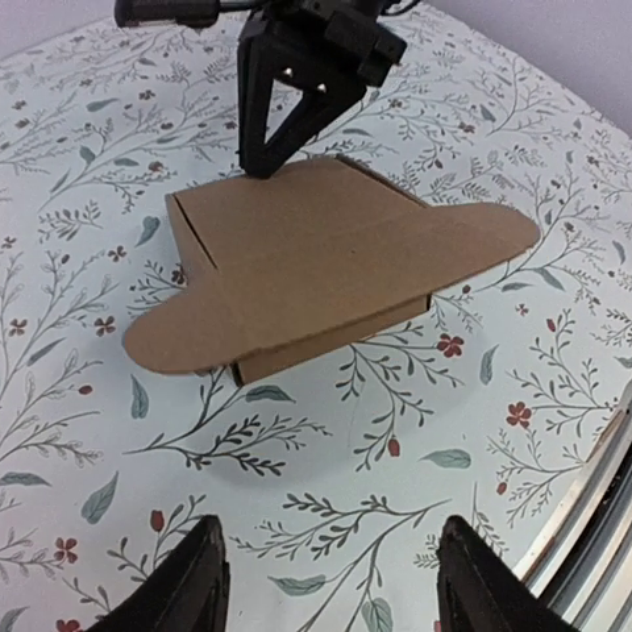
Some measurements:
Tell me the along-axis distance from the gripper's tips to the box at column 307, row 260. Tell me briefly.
About 4.7 in, forward only.
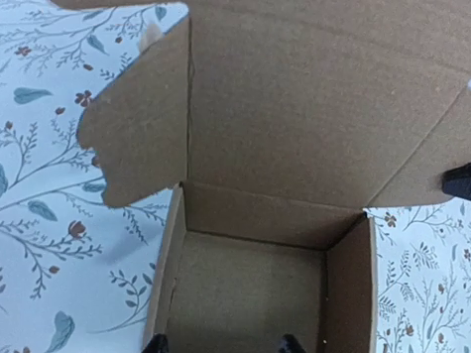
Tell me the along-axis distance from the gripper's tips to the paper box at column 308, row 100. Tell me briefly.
About 2.0 in, forward only.
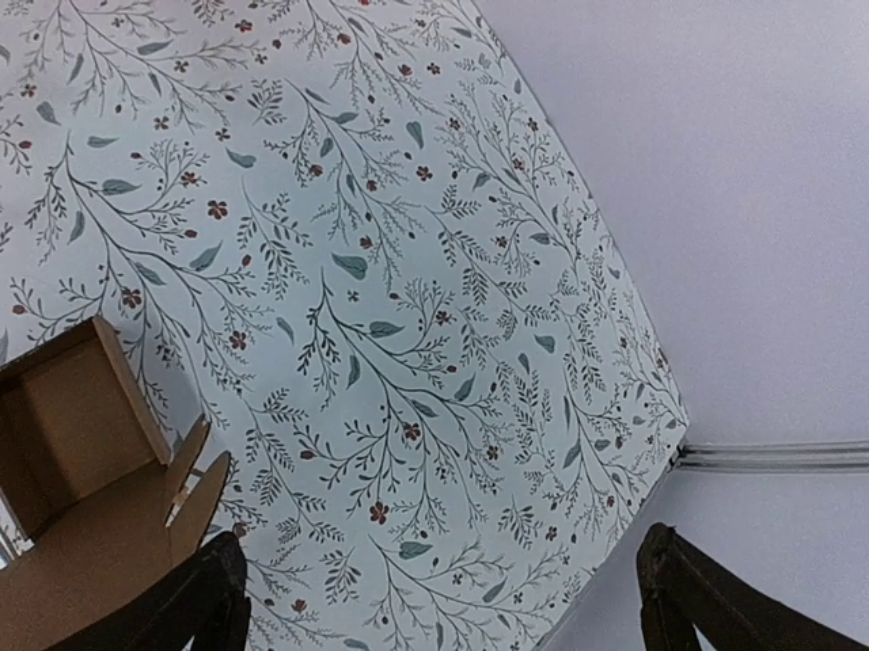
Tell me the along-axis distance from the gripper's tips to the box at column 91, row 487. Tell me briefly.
About 4.6 in, forward only.
